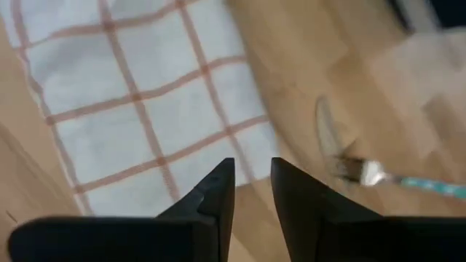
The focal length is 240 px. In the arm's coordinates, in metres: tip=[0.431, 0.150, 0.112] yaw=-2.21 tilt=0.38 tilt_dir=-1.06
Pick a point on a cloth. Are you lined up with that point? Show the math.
Cloth: pixel (140, 75)
Spot straight below the gripper: (227, 151)
Offset right in the picture ~ -0.068 m
Offset up in the picture ~ 0.060 m
Picture right, in the arm's axes = (cos(yaw), sin(yaw)) = (cos(-2.21), sin(-2.21)) = (-0.597, -0.803)
Picture up, in the arm's axes = (-sin(yaw), cos(yaw)) = (0.803, -0.597)
Move = offset right * picture right + offset up * picture up = -0.068 * (-0.597, -0.803) + 0.060 * (0.803, -0.597) = (0.089, 0.019) m
Target = tip + move = (0.431, 0.150) + (0.089, 0.019) = (0.520, 0.169) m
Distance to move = sqrt(0.089**2 + 0.019**2) = 0.091 m
Lined up (within 0.02 m)? 0.091 >= 0.02, so no
